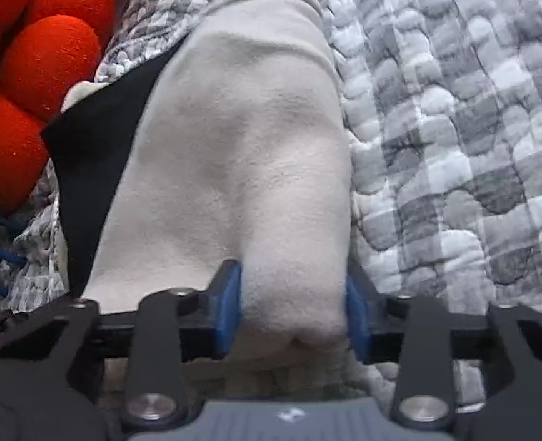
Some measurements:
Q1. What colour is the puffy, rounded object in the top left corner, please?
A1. The puffy, rounded object is a bright orange-red.

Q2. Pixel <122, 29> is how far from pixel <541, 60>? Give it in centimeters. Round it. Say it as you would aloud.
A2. forty-five centimetres

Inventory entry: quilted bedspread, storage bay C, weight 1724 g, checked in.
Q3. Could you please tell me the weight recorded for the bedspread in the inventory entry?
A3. The recorded weight of the bedspread is 1724 g.

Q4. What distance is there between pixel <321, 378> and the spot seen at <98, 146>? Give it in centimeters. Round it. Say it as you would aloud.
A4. seventeen centimetres

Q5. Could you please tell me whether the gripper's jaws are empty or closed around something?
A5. The gripper's jaws are around a piece of soft fabric.

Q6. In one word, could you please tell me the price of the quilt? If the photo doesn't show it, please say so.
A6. Unknown

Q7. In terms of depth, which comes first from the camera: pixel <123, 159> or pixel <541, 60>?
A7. pixel <541, 60>

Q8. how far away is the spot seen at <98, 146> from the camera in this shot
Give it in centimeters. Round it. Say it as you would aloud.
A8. twenty-four centimetres

